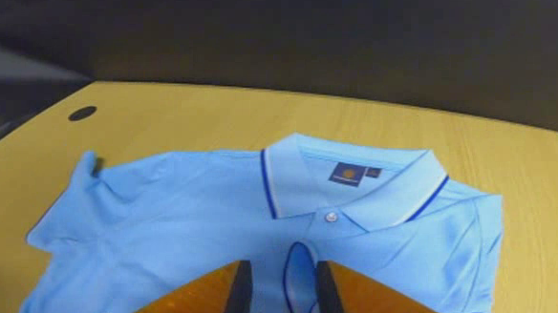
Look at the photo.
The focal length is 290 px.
Q: Depth order question: does the spot at pixel [459, 7] come after the spot at pixel [293, 113] going away from the camera?
A: no
Q: Determine the distance from the spot at pixel [426, 135] to the spot at pixel [293, 113]. I need it in m.
A: 0.186
Q: dist the spot at pixel [248, 41] to the spot at pixel [186, 306]? I need it in m.
A: 0.363
Q: How far from the camera would you say the spot at pixel [248, 41] is? I need it in m.
A: 0.362
Q: How far away from the viewer does the spot at pixel [330, 105] sit? I need it in m.
A: 0.412
Q: For my depth test, please say which of the spot at pixel [134, 299] and the spot at pixel [186, 306] is the farther object.
A: spot at pixel [134, 299]
